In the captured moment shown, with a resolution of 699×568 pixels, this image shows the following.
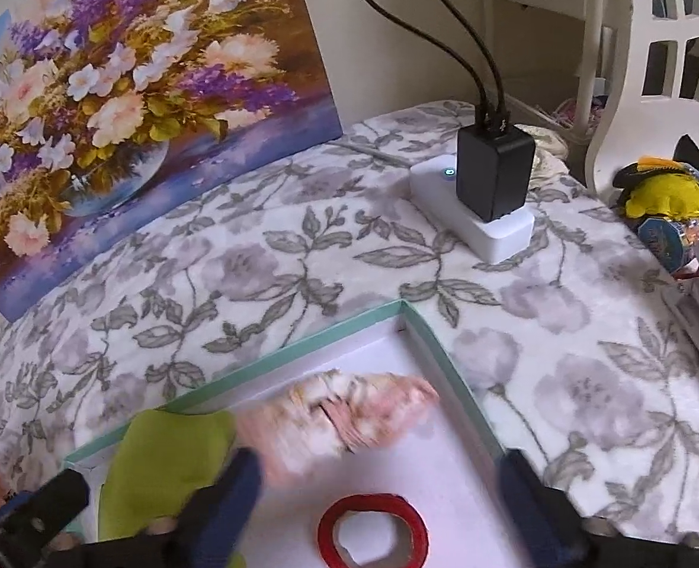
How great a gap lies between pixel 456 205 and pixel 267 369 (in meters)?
0.183

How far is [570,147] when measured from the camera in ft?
1.145

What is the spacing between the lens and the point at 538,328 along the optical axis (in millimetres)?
219

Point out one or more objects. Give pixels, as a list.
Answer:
- red tape ring [372, 540]

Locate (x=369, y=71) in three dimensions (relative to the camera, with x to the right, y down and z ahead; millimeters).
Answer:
(21, -293, 437)

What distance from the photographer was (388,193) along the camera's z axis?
12.95 inches

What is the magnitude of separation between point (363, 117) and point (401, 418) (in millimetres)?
426

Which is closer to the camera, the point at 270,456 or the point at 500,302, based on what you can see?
the point at 270,456

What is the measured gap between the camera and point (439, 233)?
0.290 metres

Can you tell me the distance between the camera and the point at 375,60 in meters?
0.429

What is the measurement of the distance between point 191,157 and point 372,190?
22.3 centimetres

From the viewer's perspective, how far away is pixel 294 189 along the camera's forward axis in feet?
1.219

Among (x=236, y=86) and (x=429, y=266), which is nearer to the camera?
(x=429, y=266)

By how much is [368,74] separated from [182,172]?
268 millimetres

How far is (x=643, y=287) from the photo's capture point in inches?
8.71

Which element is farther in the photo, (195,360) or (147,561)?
(195,360)

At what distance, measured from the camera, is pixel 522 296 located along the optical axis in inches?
9.34

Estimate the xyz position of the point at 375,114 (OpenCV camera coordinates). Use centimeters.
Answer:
(3.3, -24.2, 47.7)
